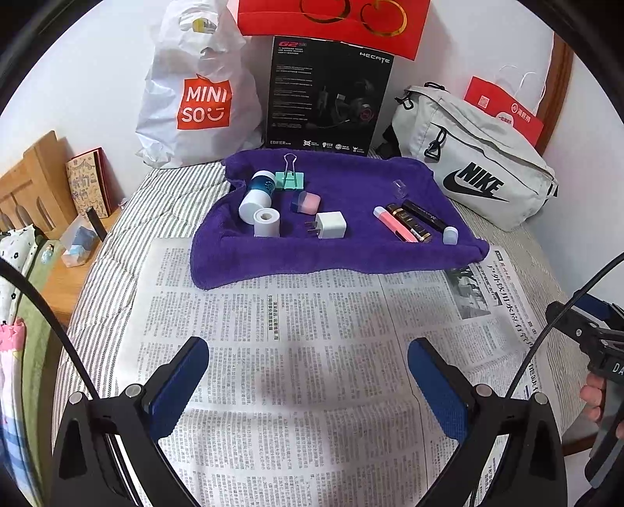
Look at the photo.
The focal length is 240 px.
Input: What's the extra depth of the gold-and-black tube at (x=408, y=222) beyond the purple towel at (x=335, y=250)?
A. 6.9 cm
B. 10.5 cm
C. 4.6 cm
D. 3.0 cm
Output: A. 6.9 cm
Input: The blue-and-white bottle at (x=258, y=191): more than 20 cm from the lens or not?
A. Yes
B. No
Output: A. Yes
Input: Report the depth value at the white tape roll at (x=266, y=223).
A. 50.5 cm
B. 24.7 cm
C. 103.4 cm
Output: B. 24.7 cm
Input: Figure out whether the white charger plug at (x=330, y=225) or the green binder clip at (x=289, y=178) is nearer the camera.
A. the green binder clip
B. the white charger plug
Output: B. the white charger plug
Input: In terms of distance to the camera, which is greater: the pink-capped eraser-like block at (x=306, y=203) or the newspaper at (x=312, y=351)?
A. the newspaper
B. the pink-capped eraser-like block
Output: B. the pink-capped eraser-like block
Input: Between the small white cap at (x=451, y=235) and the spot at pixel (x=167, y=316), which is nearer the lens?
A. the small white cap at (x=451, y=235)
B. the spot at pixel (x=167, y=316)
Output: B. the spot at pixel (x=167, y=316)
